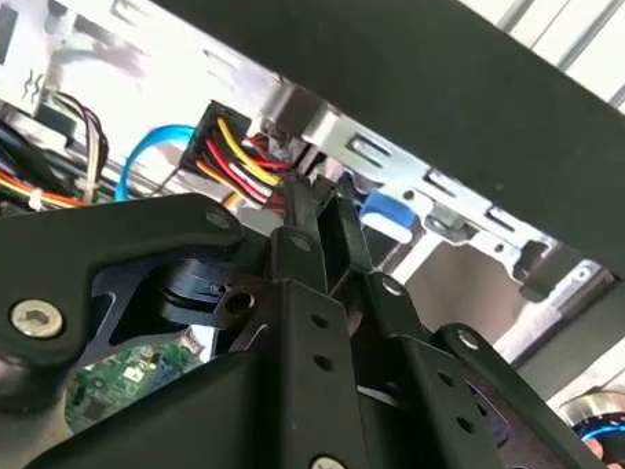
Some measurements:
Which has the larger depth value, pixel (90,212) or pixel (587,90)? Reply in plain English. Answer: Ranking pixel (90,212) and pixel (587,90) by depth, the farther comes out as pixel (587,90).
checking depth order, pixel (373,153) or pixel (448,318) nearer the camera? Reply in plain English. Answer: Of pixel (448,318) and pixel (373,153), the one nearer the lens is pixel (373,153).
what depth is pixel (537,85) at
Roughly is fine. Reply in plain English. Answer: The estimated depth of pixel (537,85) from the camera is 0.14 m.
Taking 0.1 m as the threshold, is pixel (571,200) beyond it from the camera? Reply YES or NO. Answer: YES
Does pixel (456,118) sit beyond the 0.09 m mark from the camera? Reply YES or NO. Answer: YES
